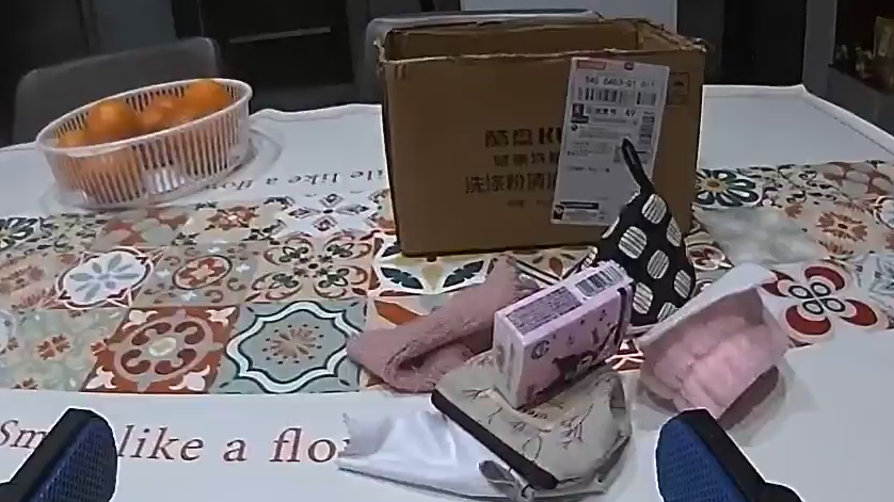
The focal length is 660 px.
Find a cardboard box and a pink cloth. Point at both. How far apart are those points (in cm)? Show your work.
Cardboard box: at (485, 145), depth ≈ 45.1 cm
Pink cloth: at (408, 357), depth ≈ 35.6 cm
Gap across the image ≈ 14.1 cm
Depth gap = 45.1 - 35.6 = 9.5 cm
Straight-line distance = √(gap across the image² + depth gap²) = √(14.1² + 9.5²) = 17.0 cm
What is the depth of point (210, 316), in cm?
45.0
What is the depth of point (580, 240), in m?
0.483
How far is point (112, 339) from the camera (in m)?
0.433
